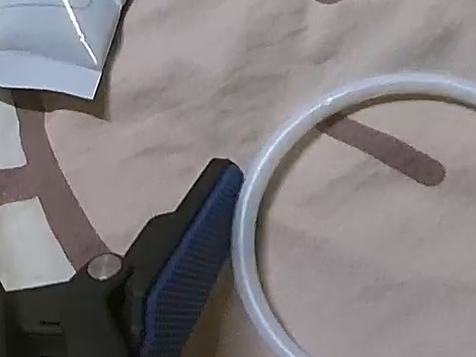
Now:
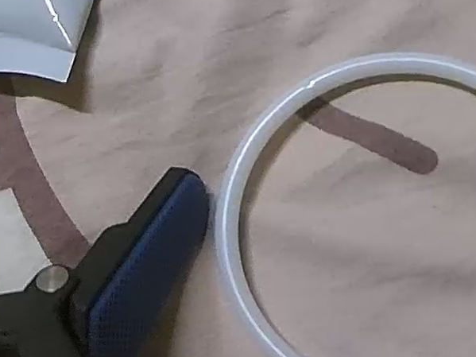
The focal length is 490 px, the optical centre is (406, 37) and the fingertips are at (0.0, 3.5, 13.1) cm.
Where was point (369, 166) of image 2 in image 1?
[380, 178]
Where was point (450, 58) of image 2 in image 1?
[458, 77]
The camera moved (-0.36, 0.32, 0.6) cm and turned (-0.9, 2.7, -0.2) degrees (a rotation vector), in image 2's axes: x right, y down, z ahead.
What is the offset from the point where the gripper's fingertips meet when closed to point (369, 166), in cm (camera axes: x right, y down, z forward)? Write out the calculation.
Match in image 1: (380, 178)
Lens distortion: small
Without the rotation = (380, 178) rotated by (0.9, -2.7, 0.2) degrees = (356, 170)
Disparity in x = 356 − 369 = -13 px
Pixels from centre = 356 − 406 = -50 px
Depth = (focal length × move right − pixels from centre × move ahead) / disparity = (490 × (-0.36) − (-50) × 0.6) / (-13) = (-176.4 − (-30)) / (-13) = -146.4 / (-13) = 11.3 cm
Right of the camera ≈ -0.9 cm
Down from the camera ≈ 3.1 cm
From the fingertips = (right, down, depth) − fingertips = (-0.9, 3.1, 11.3) − (0.0, 3.5, 13.1) = (-0.9, -0.4, -1.8) cm
Between the fingers? yes
